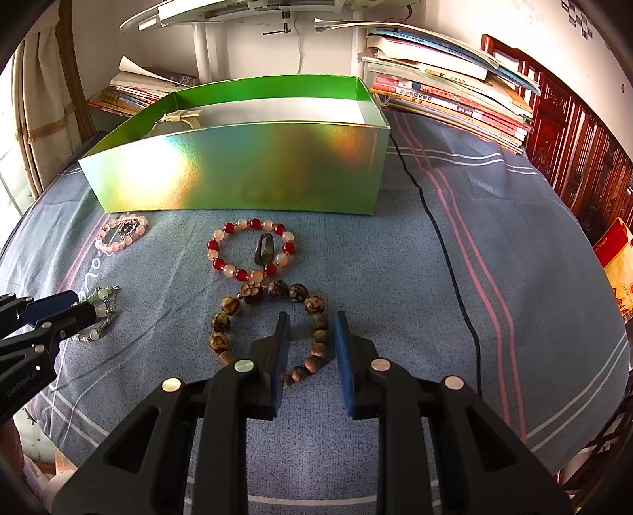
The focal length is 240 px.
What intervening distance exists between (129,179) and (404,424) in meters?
0.24

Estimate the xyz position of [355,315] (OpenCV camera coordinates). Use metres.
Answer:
(0.024, 0.032, 0.132)

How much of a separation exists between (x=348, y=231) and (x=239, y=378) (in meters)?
0.13

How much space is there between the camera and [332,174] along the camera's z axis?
0.15m

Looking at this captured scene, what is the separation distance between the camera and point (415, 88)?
0.27m

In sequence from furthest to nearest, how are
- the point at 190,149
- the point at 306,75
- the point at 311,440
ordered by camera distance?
the point at 306,75
the point at 190,149
the point at 311,440

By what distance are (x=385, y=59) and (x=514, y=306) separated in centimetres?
36.1

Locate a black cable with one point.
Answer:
(446,256)

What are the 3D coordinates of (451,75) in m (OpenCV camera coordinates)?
(0.200, -0.263, 0.235)

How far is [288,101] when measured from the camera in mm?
277

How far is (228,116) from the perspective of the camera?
0.29m

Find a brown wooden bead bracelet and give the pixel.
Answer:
(273, 329)

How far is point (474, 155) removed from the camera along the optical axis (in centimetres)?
25.3

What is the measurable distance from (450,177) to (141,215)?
12.23 inches

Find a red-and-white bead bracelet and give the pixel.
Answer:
(251, 250)

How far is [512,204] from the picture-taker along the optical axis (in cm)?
20.3

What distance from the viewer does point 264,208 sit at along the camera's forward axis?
0.18 m

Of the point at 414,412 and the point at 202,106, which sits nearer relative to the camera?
the point at 414,412

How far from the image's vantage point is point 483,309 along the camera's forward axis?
128 mm

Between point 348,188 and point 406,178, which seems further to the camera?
point 406,178
